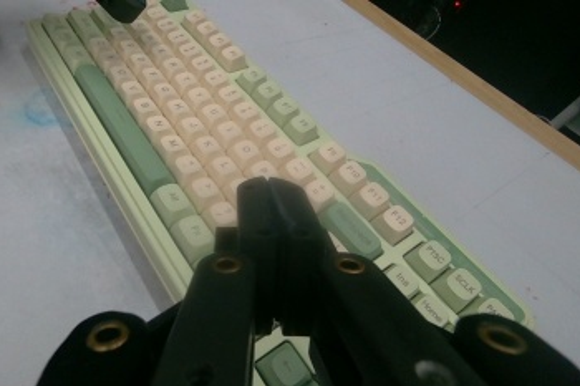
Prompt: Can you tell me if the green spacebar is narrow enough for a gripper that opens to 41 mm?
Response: yes

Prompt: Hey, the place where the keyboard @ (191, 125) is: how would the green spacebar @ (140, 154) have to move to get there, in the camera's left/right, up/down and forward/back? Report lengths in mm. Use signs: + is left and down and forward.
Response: [-27, -21, 20]

